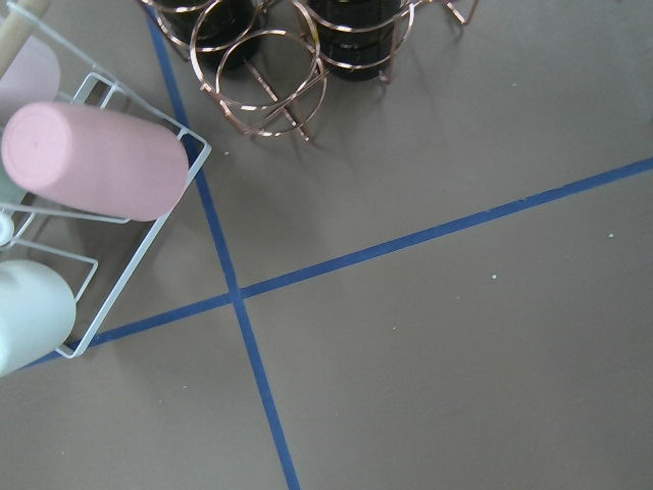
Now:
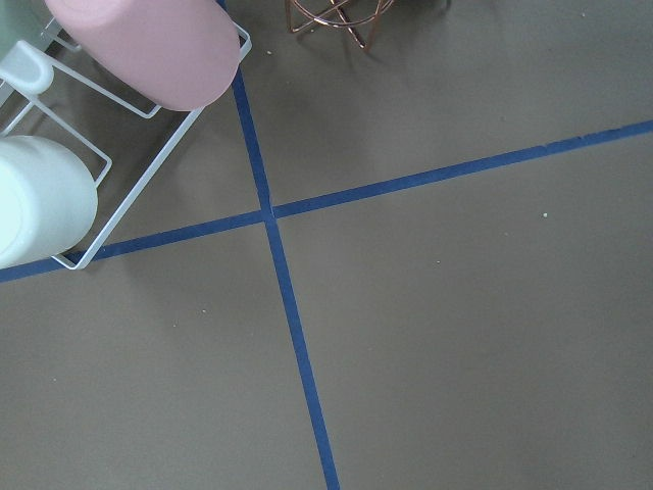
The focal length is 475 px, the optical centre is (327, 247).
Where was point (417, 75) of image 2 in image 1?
[361, 158]
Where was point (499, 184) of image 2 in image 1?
[446, 250]
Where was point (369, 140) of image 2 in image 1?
[322, 221]
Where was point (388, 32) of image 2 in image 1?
[331, 122]
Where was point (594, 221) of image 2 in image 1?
[543, 278]
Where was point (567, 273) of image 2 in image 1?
[521, 330]
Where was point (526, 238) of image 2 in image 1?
[478, 299]
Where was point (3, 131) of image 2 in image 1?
out of view
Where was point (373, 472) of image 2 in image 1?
out of view
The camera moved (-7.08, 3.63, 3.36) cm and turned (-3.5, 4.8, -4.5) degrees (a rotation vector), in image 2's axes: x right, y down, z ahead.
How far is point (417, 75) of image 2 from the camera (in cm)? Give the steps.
In image 1: (361, 158)
Lens distortion: small
Without the rotation = (361, 158) rotated by (3.5, -4.8, 4.5) degrees = (329, 129)
Shift in x = 329 - 417 = -88 px
Pixels from centre = 329 - 327 = 2 px
Depth = (focal length * move right - pixels from centre * move ahead) / shift = (475 * (-7.08) - 2 * 3.36) / (-88) = (-3363 - 6.72) / (-88) = -3369.72 / (-88) = 38.3 cm
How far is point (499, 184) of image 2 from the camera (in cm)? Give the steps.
In image 1: (446, 250)
Lens distortion: small
Without the rotation = (446, 250) rotated by (3.5, -4.8, 4.5) degrees = (405, 229)
Shift in x = 405 - 499 = -94 px
Pixels from centre = 405 - 327 = 78 px
Depth = (focal length * move right - pixels from centre * move ahead) / shift = (475 * (-7.08) - 78 * 3.36) / (-94) = (-3363 - 262.08) / (-94) = -3625.08 / (-94) = 38.6 cm
